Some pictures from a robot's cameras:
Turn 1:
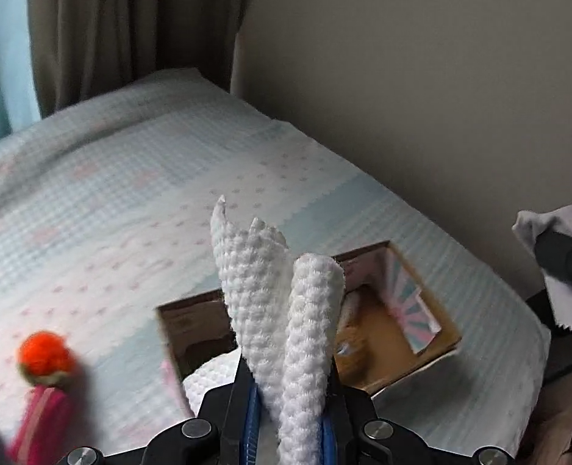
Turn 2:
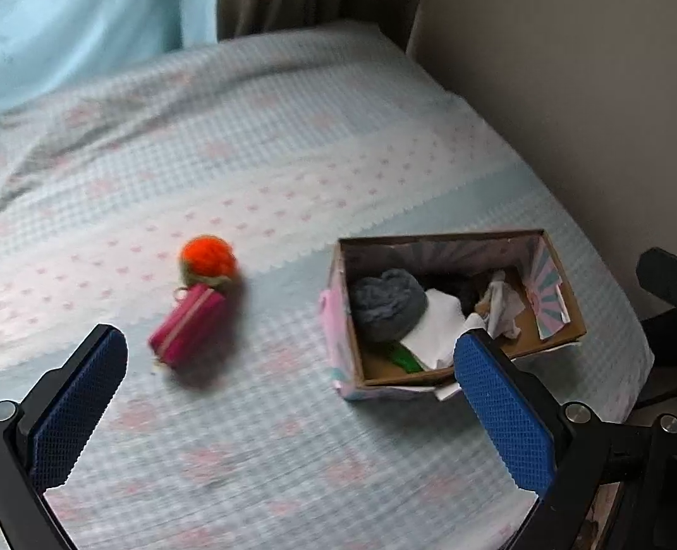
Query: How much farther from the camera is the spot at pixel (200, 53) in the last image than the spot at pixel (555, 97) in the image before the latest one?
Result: 13.2 cm
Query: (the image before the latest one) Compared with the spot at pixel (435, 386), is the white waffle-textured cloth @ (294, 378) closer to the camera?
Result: Yes
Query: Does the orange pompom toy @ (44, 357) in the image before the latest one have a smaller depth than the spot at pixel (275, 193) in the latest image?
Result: Yes
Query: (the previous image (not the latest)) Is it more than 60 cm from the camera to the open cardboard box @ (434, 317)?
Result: No
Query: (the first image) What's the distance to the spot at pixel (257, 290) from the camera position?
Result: 10.9 cm
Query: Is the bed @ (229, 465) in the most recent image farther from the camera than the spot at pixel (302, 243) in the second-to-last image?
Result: No
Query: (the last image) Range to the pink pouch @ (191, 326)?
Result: 40.9 cm
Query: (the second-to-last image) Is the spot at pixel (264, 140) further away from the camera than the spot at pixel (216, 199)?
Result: Yes
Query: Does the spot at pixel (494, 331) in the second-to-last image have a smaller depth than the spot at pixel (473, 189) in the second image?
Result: Yes
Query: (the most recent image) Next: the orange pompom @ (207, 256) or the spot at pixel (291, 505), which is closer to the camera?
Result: The spot at pixel (291, 505)
